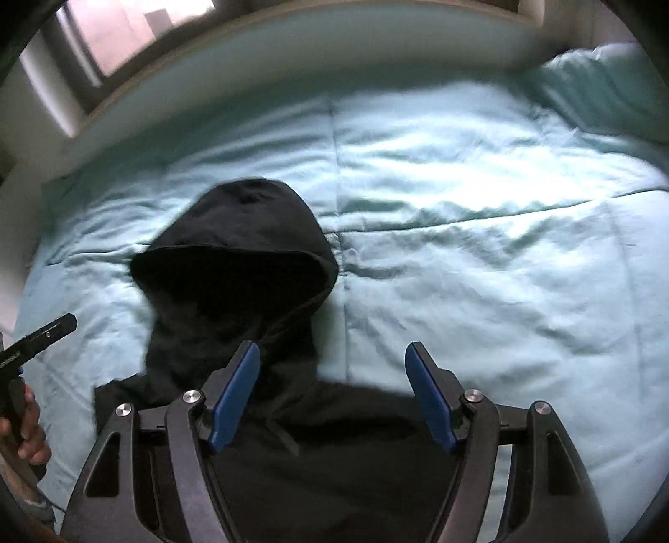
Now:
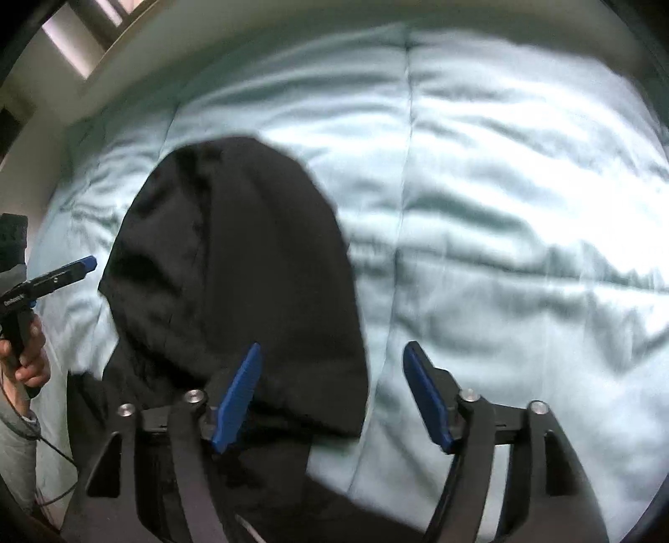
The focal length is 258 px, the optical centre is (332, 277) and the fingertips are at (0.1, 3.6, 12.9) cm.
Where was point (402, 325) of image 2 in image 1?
[350, 273]
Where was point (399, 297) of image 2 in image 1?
[344, 255]
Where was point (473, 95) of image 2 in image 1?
[373, 138]
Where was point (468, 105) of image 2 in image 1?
[370, 145]
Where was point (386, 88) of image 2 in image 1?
[319, 143]
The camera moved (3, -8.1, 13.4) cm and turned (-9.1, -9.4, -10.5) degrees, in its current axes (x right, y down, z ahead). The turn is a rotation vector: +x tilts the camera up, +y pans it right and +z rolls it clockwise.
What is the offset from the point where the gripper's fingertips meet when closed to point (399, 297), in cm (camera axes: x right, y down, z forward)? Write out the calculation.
In image 1: (344, 255)
Lens distortion: small
Without the rotation = (344, 255) rotated by (9.1, 9.4, 10.5) degrees = (396, 219)
Parallax in y = 219 - 297 = -78 px
Pixels from centre = 219 - 277 = -58 px
Depth = (focal length * move down - pixels from centre * move ahead) / parallax = (258 * (-8.1) - (-58) * 13.4) / (-78) = (-2089.8 - (-777.2)) / (-78) = -1312.6 / (-78) = 16.8 cm
Right of the camera = (x - centre x) * depth / focal length = (399 - 332) * 16.8 / 258 = 4.4 cm
Down from the camera = (y - centre y) * depth / focal length = (297 - 277) * 16.8 / 258 = 1.3 cm
Offset = (right, down, depth) - fingertips = (4.4, 1.3, 16.8) - (0.1, 3.6, 12.9) = (4.3, -2.3, 3.9) cm
Is that point where the fingertips would close? no
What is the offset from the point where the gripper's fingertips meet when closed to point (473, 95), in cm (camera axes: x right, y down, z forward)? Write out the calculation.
In image 1: (373, 138)
Lens distortion: too large to triangulate
Estimated depth ≈ 17.0 cm
Right of the camera ≈ 13.3 cm
Down from the camera ≈ -17.2 cm
Offset = (right, down, depth) - fingertips = (13.3, -17.2, 17.0) - (0.1, 3.6, 12.9) = (13.2, -20.8, 4.1) cm
Is that point where the fingertips would close? no
